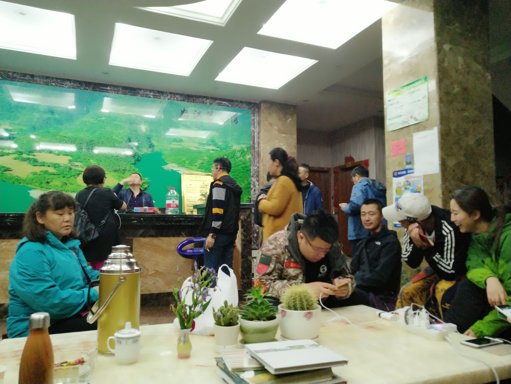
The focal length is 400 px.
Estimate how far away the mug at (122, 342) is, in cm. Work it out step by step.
Edge pixels: (126, 321), (126, 364)
Real size ≈ 13.3 cm
Size in the image = 364 - 321 = 43 px
Distance from the camera = focal length * real size / size in the image = 400 * 13.3 / 43 = 123.7 cm
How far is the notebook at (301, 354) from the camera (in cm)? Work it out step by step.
Edge pixels: (244, 347), (347, 362)
Real size ≈ 29.4 cm
Size in the image = sqrt((347 - 244)^2 + (362 - 347)^2) = 104 px
Distance from the camera = focal length * real size / size in the image = 400 * 29.4 / 104 = 113.1 cm
